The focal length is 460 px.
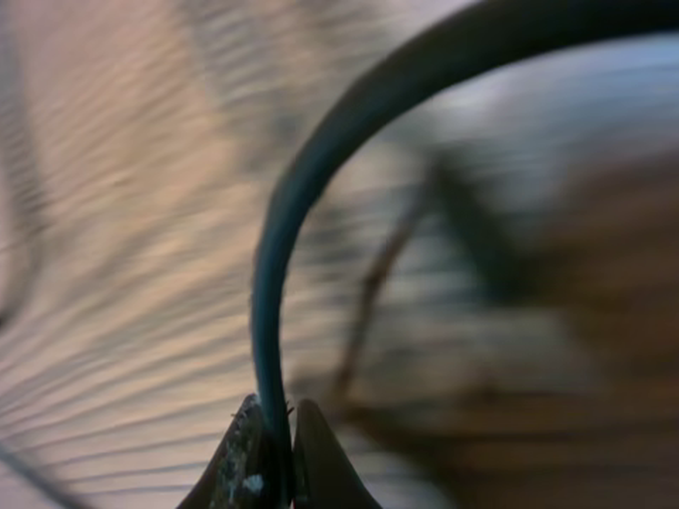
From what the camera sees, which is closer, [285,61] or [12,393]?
[285,61]

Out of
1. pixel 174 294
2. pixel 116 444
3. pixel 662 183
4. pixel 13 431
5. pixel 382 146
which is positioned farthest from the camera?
pixel 13 431

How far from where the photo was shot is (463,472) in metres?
0.092

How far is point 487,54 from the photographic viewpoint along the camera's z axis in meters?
0.082

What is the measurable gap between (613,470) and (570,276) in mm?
32

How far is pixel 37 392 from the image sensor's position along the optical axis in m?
0.177

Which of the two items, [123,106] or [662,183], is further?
[123,106]

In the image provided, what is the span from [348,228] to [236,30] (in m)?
0.056

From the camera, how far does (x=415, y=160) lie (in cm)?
9.0

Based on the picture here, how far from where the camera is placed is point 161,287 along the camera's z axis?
0.131m

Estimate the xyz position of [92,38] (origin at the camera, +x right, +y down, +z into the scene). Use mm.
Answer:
(-78, -68, 136)

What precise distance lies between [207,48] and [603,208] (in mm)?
95

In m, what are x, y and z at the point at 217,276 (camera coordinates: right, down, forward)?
(-0.033, 0.006, 0.119)

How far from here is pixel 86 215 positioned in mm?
147

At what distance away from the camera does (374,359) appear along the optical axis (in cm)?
9.9

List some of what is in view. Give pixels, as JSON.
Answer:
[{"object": "cable", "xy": [269, 284]}]

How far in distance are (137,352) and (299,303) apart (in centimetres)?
6.6

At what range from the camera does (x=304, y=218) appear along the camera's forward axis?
10.4cm
